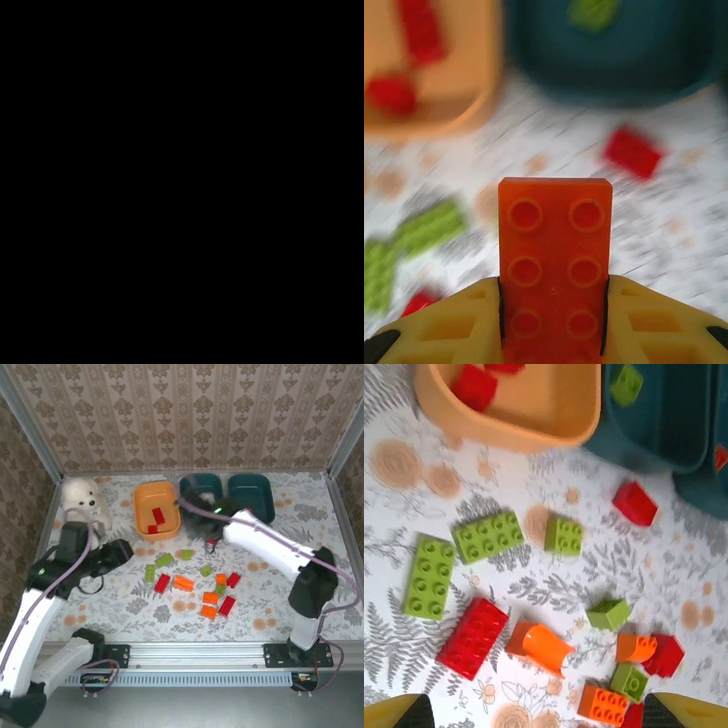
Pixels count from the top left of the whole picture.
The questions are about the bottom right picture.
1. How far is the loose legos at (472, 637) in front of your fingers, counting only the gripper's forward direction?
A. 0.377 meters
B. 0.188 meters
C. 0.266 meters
B
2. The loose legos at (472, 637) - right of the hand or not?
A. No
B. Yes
A
